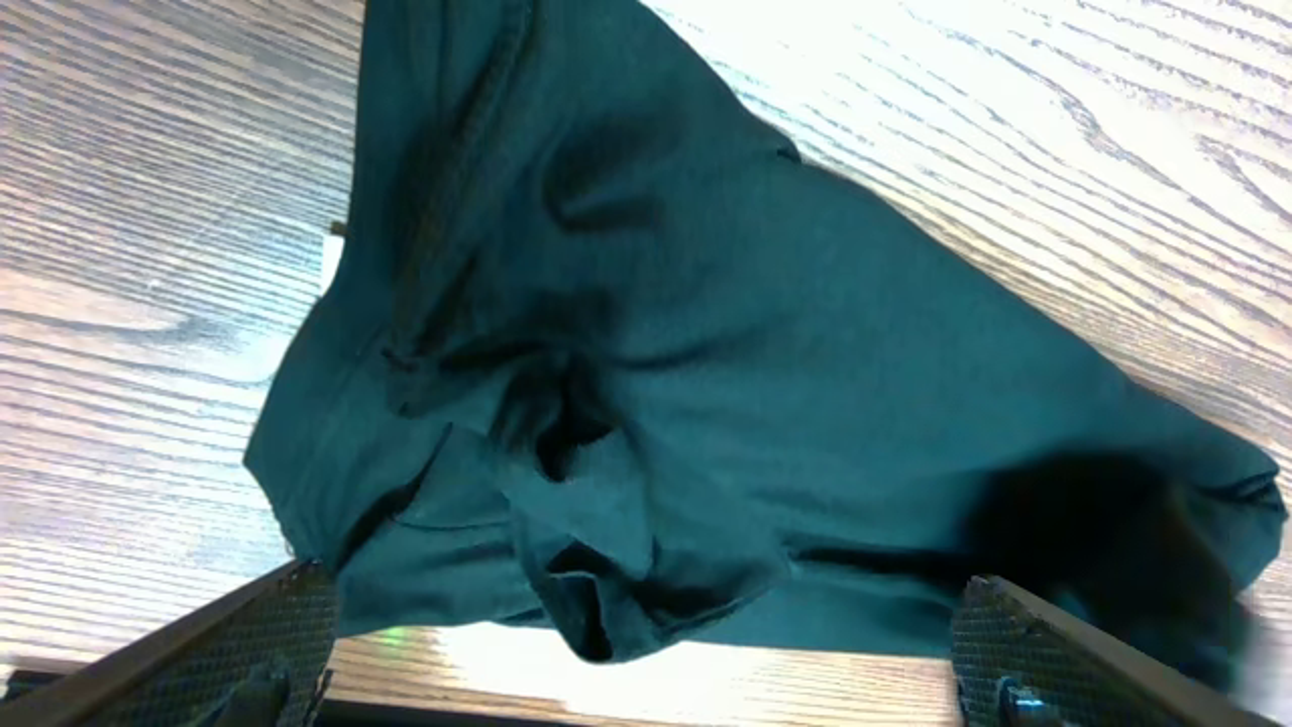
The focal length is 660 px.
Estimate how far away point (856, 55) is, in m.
0.183
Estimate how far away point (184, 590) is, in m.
0.271
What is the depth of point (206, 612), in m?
0.073
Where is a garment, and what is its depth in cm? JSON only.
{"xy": [768, 384], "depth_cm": 22.7}
